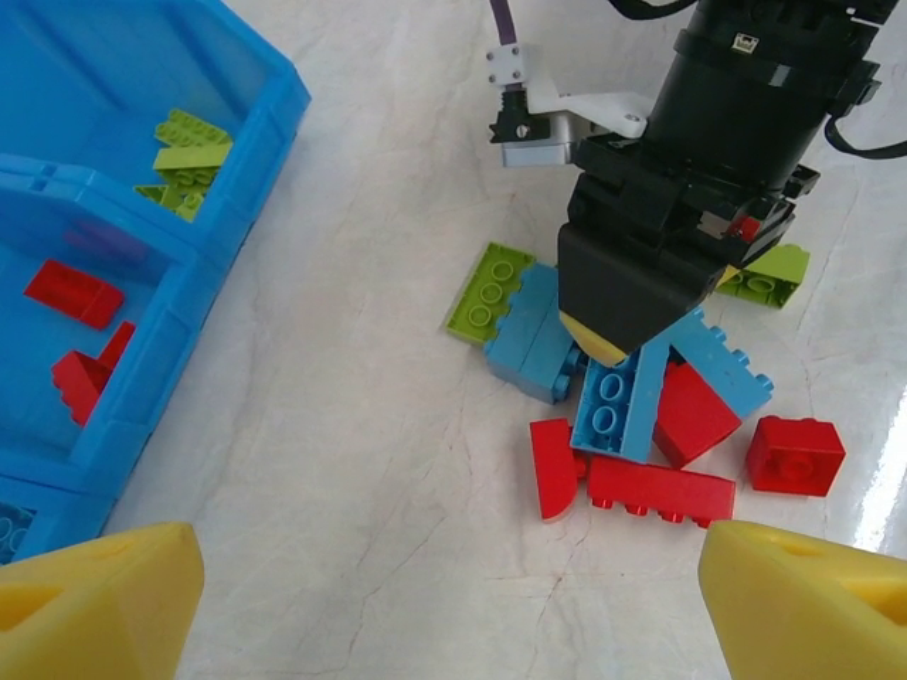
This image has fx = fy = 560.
If the red lego seen at [795, 456] should be pushed toward the light blue lego seen at [618, 403], do the fingers go on its left or right side in the camera image?
right
Suppose the picture is shown in a mirror. Does the red lego seen at [795, 456] then appear on the left?
yes
